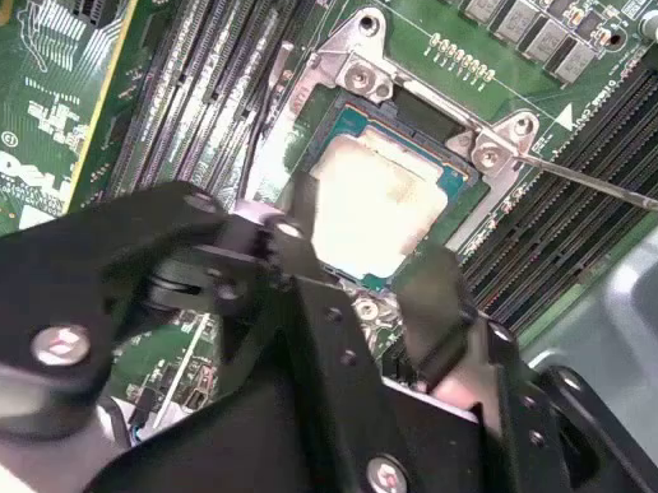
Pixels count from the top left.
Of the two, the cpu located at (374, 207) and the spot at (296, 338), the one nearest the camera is the spot at (296, 338).
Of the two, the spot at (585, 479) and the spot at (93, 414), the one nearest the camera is the spot at (93, 414).
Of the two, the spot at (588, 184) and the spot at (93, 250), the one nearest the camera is the spot at (93, 250).
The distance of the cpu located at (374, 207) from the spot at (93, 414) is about 11.5 cm.
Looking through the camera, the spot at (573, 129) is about 15.6 cm away.
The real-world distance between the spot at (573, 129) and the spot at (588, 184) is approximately 1.8 cm.
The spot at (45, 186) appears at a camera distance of 17.4 cm.
